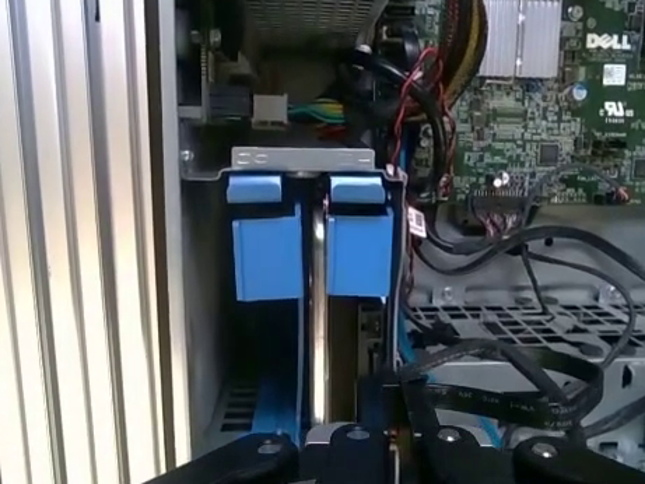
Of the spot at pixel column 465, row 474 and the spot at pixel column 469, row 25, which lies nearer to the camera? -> The spot at pixel column 465, row 474
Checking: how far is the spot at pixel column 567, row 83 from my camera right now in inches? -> 11.7 inches
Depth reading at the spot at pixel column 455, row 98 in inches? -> 9.7 inches
